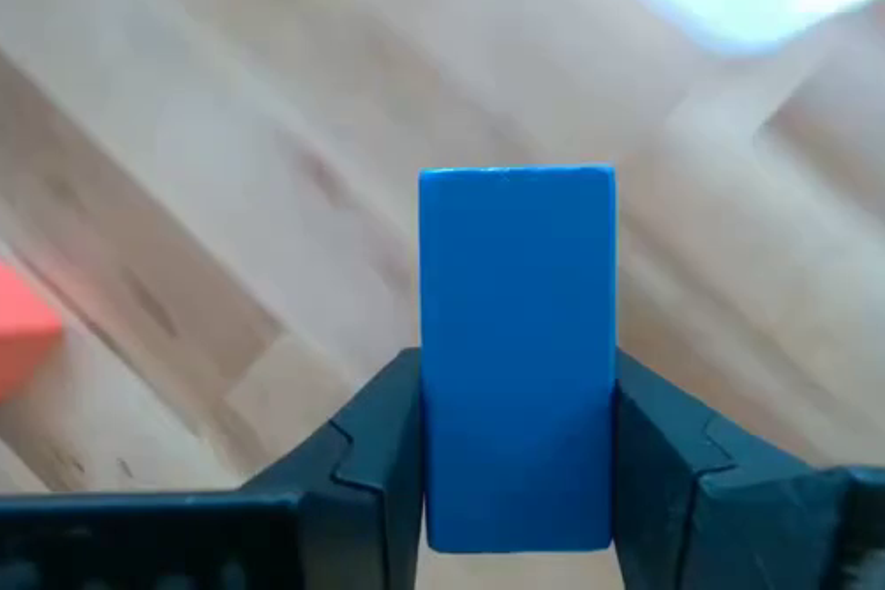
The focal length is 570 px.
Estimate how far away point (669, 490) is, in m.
0.07
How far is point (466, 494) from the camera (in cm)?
8.7
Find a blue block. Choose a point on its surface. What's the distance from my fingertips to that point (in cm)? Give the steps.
Where the fingertips would meet: at (503, 372), depth ≈ 10.9 cm
Blue block: at (515, 221), depth ≈ 8.6 cm
Forward = object depth - fingertip depth = 8.6 - 10.9 = -2.3 cm
Right of the fingertips ≈ 0.0 cm
Down from the fingertips ≈ -2.7 cm
Distance = √(forward² + right² + down²) = √((-2.3)² + 0.0² + (-2.7)²) = 3.5 cm
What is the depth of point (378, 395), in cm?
8.3
